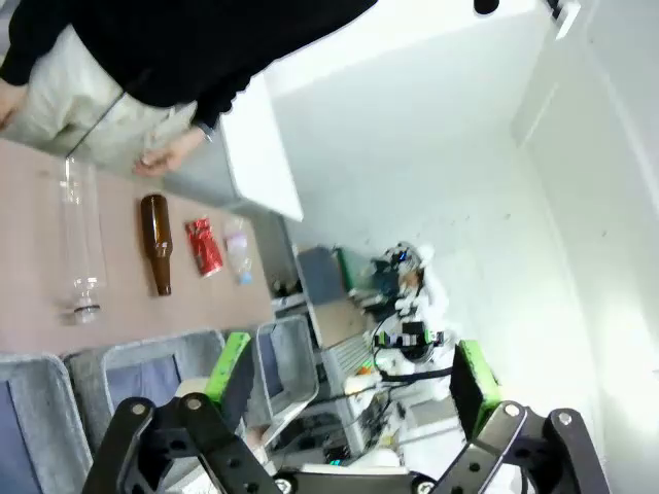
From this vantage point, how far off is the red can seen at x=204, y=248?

Looks like 0.79 m.

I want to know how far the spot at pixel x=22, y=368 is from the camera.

Roughly 0.31 m from the viewpoint.

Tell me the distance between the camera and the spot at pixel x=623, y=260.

Around 2.17 m.

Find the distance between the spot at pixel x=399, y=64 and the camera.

Roughly 2.17 m.

